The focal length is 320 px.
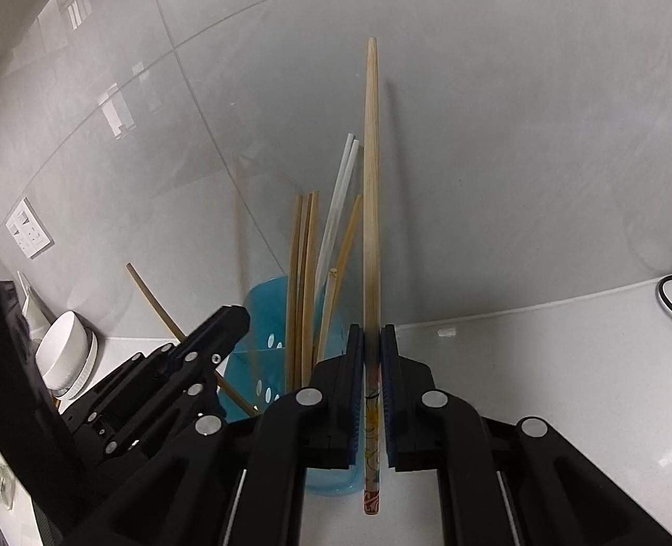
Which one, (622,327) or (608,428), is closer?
(608,428)

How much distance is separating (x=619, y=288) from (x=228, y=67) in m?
0.45

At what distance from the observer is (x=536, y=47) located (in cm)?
13.6

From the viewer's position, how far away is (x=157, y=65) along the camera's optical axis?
7.05 inches

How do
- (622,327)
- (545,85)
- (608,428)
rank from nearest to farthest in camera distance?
(545,85) → (608,428) → (622,327)

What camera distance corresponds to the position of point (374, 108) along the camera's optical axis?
13.8 cm

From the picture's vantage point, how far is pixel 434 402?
2.98 inches

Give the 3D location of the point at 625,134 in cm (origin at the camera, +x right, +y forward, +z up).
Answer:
(22.0, 15.4, 10.6)

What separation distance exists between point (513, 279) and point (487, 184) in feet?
0.38

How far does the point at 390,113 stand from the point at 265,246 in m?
0.17

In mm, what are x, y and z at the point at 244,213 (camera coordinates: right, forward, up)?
(-81, 271, 52)

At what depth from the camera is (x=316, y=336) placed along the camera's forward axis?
0.21m

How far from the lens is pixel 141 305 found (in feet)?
1.37

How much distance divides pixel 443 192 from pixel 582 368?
225mm

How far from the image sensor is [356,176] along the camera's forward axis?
0.742ft

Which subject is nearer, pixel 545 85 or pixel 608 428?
pixel 545 85

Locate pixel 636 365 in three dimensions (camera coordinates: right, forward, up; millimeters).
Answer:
(297, 206, -101)

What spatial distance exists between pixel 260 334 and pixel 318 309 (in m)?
0.09

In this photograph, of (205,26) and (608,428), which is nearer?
(205,26)

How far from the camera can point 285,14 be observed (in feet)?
0.50

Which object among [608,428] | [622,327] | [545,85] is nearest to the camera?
[545,85]

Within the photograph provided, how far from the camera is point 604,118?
0.15m

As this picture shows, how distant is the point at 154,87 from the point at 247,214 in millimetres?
139
